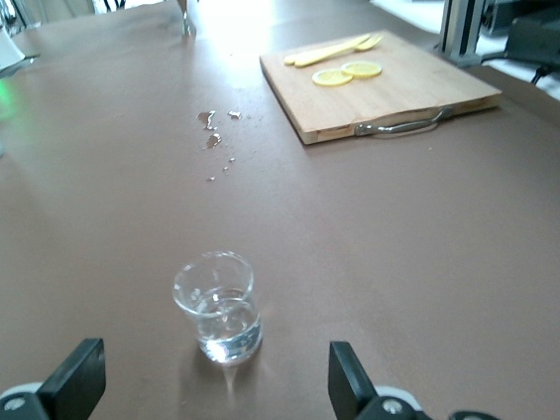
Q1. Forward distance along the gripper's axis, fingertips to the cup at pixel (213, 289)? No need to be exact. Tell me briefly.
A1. 13 centimeters more.

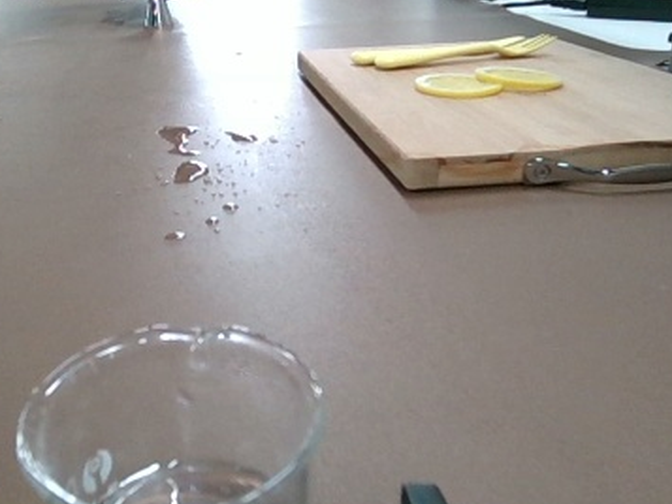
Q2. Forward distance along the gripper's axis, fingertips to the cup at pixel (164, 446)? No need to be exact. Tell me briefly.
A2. 3 centimeters more.

